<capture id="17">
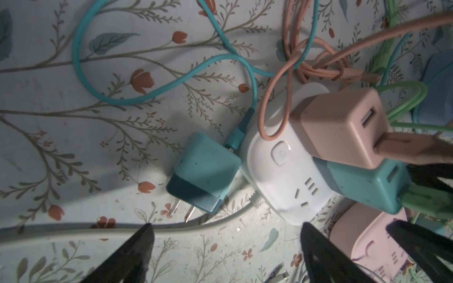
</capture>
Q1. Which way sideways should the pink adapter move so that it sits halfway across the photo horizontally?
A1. left

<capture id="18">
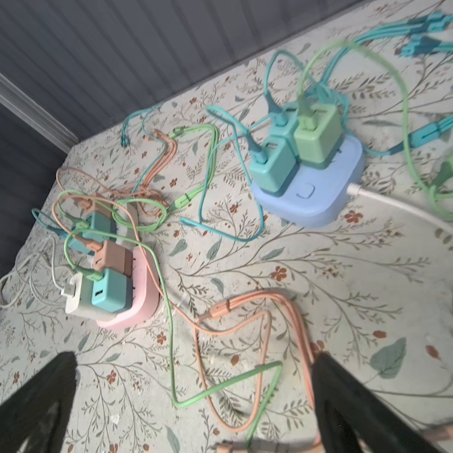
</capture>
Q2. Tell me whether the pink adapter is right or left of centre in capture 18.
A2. left

